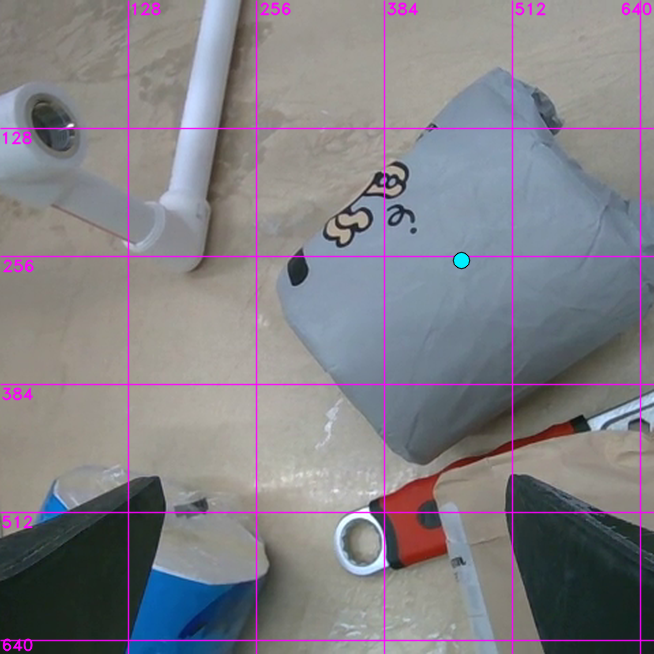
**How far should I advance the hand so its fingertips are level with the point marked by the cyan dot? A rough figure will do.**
0.09 metres

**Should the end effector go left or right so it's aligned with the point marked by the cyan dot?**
Right

